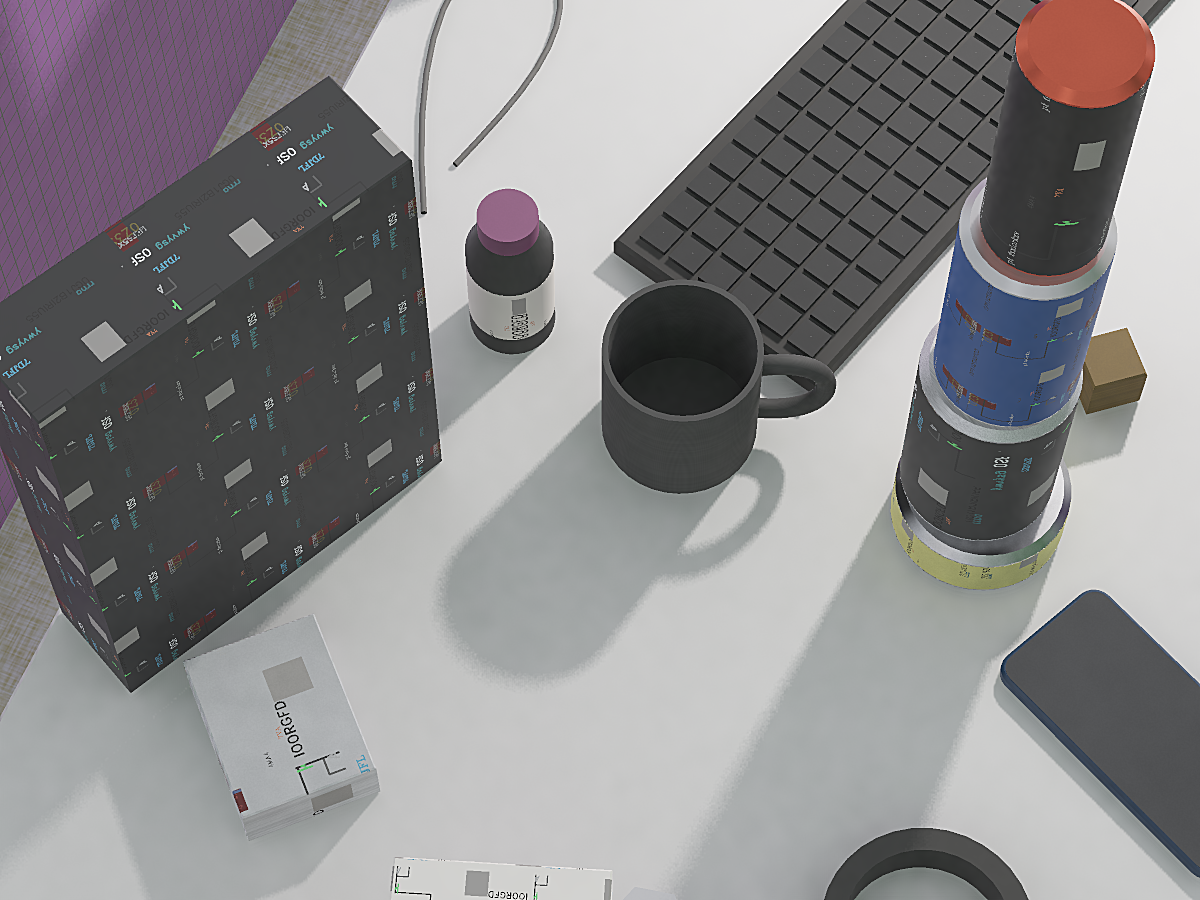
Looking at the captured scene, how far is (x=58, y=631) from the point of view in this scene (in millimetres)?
1512

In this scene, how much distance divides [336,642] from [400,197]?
0.275 meters

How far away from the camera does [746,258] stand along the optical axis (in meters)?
1.588

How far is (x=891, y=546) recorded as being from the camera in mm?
1533

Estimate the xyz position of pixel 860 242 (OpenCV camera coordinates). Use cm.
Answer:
(13.2, -10.5, 159.2)

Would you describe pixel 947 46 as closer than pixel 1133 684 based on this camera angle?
No

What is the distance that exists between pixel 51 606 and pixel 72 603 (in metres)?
0.896

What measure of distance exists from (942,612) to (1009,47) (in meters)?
0.321

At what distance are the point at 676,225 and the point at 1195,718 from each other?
362 mm

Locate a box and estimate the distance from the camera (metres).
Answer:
[222,381], 1.333 metres

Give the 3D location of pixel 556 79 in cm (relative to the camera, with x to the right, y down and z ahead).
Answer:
(-2.3, -19.6, 165.7)

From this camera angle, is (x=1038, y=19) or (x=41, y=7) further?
(x=41, y=7)

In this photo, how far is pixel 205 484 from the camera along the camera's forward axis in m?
1.392

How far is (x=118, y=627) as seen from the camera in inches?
56.50

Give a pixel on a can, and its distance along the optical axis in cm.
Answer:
(1065, 133), 119.4 cm

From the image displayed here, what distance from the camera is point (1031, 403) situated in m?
1.375

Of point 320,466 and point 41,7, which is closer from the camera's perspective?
point 320,466

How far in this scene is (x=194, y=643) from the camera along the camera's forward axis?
1506 millimetres

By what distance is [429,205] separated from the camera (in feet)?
5.321
